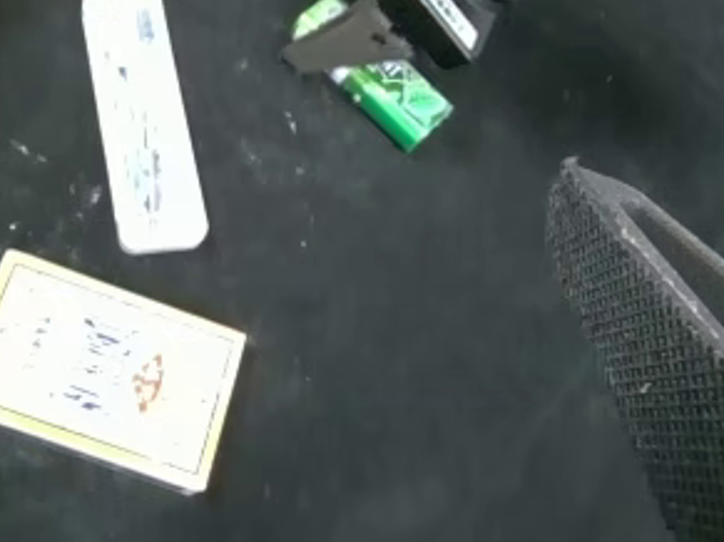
Which has the larger depth value, the surface at column 456, row 448 or the surface at column 682, row 453?

That would be the surface at column 456, row 448.

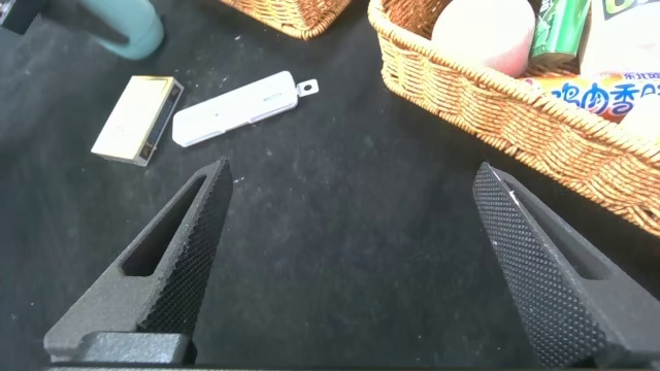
Which has the larger depth value, the surface at column 622, row 328 or the surface at column 121, row 179?

That would be the surface at column 121, row 179.

